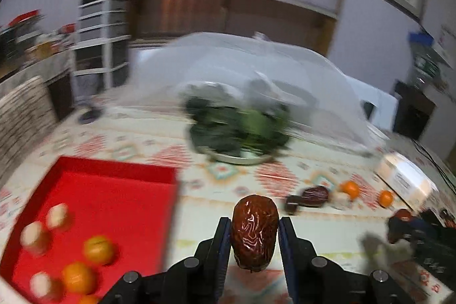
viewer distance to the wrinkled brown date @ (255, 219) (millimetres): 109
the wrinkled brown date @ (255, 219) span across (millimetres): 25
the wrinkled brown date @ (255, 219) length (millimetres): 44
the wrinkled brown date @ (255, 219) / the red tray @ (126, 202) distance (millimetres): 220
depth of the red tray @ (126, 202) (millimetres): 237
